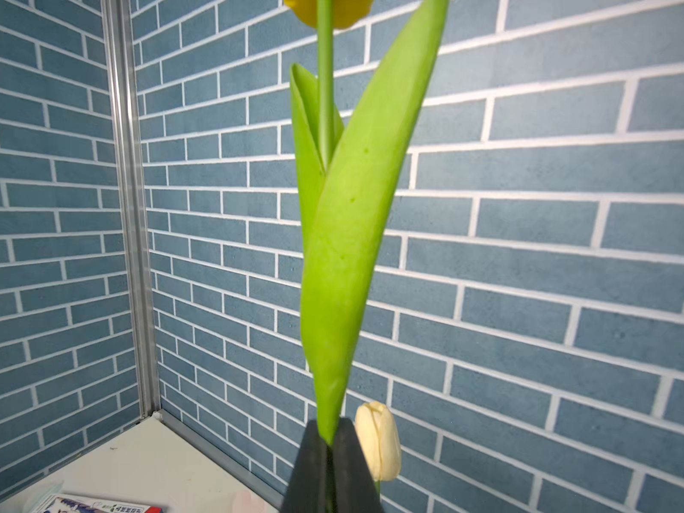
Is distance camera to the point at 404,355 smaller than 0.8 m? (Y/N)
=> Y
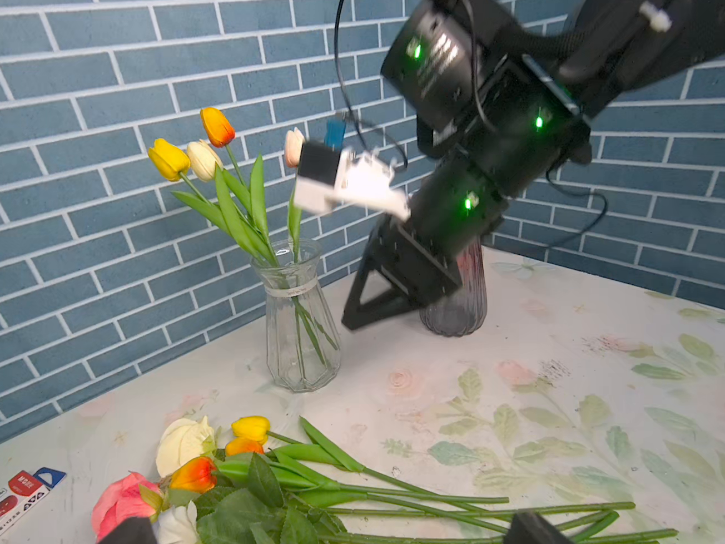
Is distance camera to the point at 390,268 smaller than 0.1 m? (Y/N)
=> N
